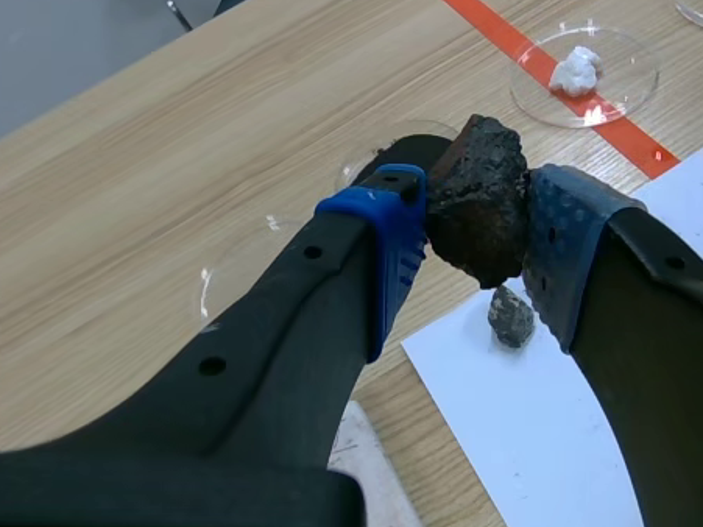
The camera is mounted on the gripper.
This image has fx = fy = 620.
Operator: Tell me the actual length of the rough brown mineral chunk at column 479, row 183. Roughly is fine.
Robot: 0.03 m
